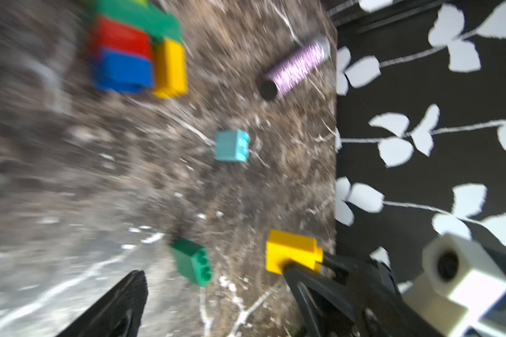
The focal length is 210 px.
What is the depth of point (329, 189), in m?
0.582
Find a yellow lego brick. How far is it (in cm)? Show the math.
Location: (290, 248)
Edge pixels: (266, 249), (322, 261)
Size in the image = √((322 − 266)² + (261 − 249)²) = 57 px
Physical size ≈ 4.6 cm
Distance = focal length × physical size ÷ size in the image = 210 × 4.6 ÷ 57 = 16.9 cm
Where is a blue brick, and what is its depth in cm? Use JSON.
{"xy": [232, 141], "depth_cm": 24.1}
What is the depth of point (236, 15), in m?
0.290
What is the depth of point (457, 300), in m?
0.130
